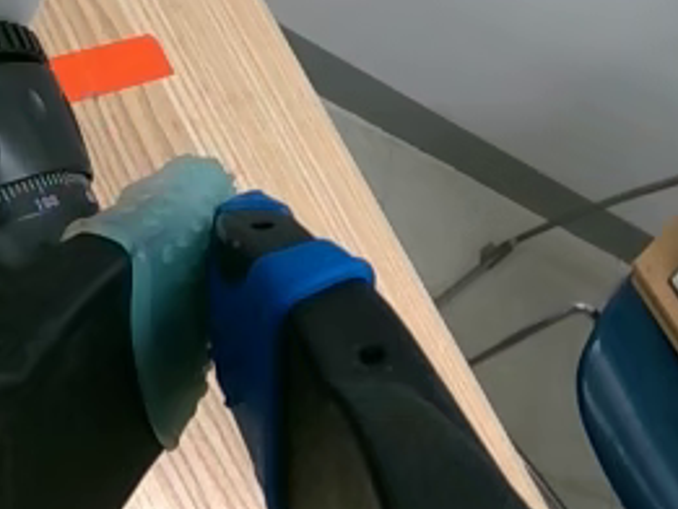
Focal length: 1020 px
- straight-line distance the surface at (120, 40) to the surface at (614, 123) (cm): 113.7
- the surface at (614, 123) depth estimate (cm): 144.0
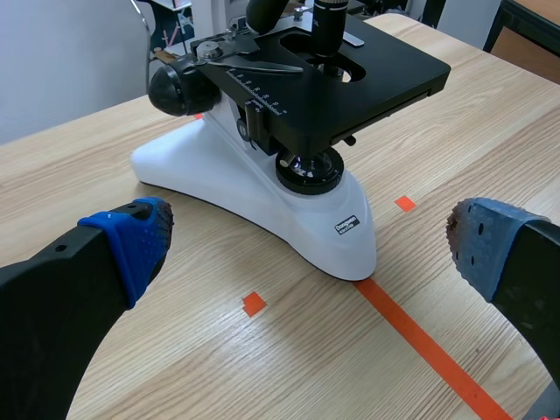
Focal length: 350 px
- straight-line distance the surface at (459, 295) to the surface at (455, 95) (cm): 37.5
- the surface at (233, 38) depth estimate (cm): 27.9
